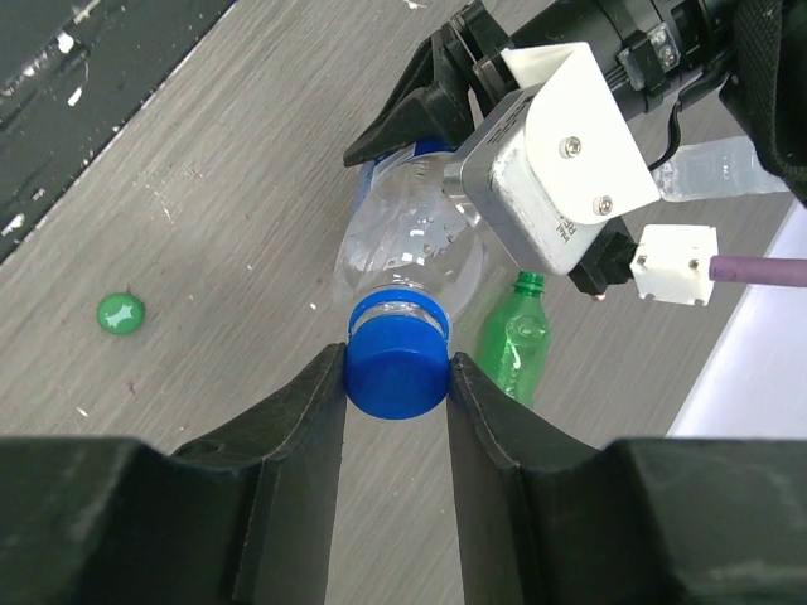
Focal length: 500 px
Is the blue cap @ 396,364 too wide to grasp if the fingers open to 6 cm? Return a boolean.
false

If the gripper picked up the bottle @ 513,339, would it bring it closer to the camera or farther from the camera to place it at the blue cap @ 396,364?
closer

